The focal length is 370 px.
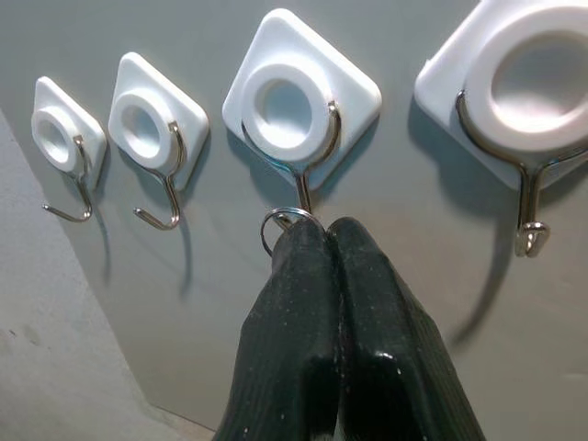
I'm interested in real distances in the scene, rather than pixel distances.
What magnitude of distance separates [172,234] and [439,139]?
0.128 meters

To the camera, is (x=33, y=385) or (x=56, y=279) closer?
(x=56, y=279)

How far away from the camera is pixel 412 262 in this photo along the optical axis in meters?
0.128

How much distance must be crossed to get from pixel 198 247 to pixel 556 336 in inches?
5.54

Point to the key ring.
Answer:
(280, 224)

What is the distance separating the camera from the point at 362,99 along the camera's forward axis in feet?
0.340

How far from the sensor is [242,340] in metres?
0.063

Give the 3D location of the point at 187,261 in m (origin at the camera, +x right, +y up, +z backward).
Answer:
(-0.051, -0.022, -0.182)

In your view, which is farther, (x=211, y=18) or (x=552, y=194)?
(x=211, y=18)

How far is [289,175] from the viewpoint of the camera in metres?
0.128

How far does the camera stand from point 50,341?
0.358 m

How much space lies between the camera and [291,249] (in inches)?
3.12

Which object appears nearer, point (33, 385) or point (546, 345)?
point (546, 345)

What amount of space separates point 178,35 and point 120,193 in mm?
87

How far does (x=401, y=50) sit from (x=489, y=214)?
5.2 centimetres

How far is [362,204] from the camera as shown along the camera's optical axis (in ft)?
0.416

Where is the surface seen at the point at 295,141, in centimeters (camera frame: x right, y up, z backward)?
(0.1, 2.3, -11.3)

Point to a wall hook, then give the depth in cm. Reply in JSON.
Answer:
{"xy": [303, 187], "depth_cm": 12.5}

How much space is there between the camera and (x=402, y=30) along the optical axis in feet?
0.322
